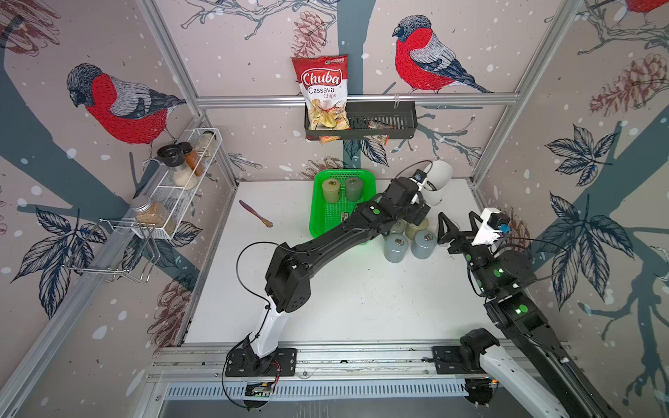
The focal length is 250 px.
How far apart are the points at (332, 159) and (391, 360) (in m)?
0.826
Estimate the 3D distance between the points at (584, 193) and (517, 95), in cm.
42.9
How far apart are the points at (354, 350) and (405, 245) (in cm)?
37.9
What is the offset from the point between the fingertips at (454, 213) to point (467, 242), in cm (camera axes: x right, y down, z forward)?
-1.2, 6.2, -9.0
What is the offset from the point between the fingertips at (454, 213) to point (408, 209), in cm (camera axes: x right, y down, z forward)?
-11.0, -1.0, 4.3
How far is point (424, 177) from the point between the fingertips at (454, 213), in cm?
12.3
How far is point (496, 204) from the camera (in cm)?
112.5
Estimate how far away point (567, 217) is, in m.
0.770
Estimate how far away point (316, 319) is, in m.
0.833
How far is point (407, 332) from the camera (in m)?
0.809
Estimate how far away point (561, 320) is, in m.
0.802
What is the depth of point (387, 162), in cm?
122.0
